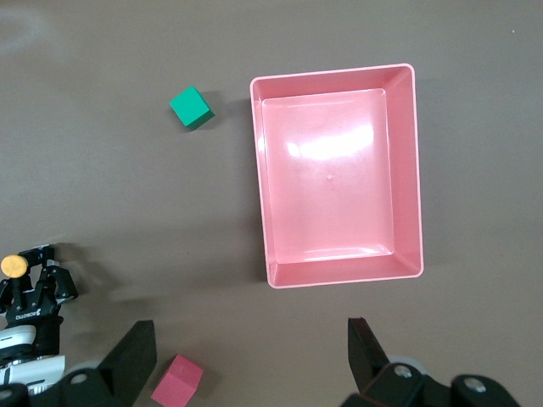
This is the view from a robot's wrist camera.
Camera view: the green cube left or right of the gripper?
Left
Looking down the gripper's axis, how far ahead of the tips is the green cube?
Approximately 39.2 cm
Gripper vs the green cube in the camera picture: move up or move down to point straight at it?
Up
